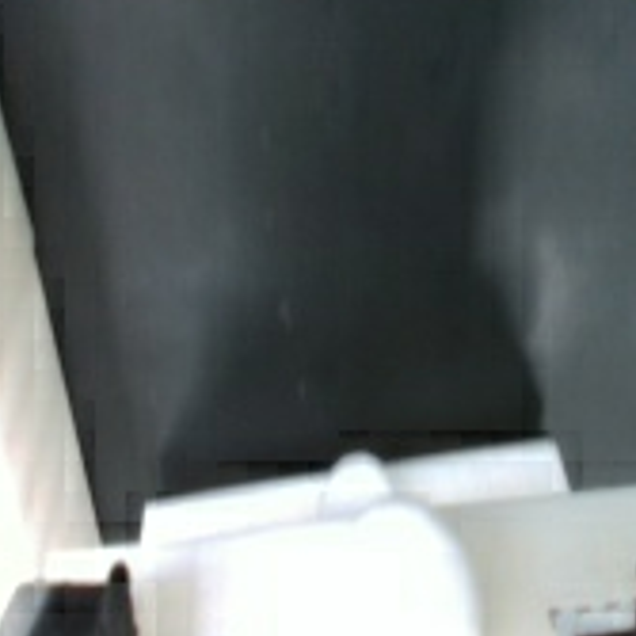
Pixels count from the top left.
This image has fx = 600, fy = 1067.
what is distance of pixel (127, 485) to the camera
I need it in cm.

~16.6 centimeters

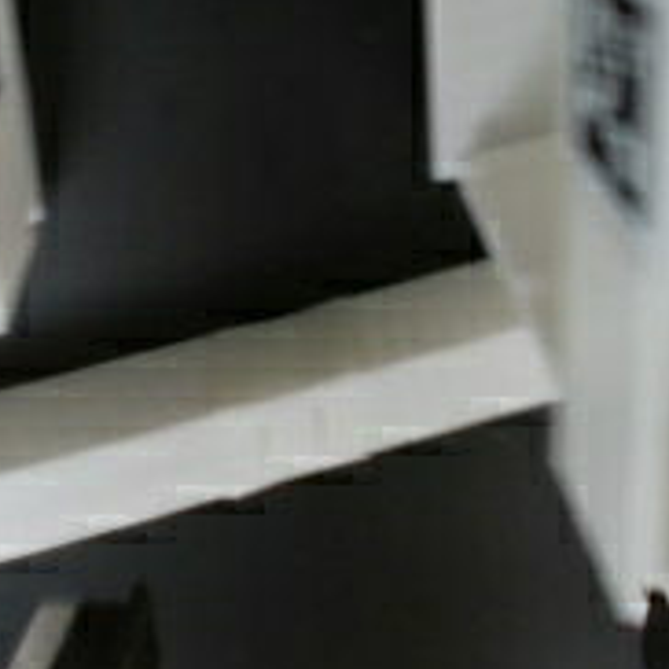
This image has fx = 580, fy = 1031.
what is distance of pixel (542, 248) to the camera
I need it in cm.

~17.8 centimeters

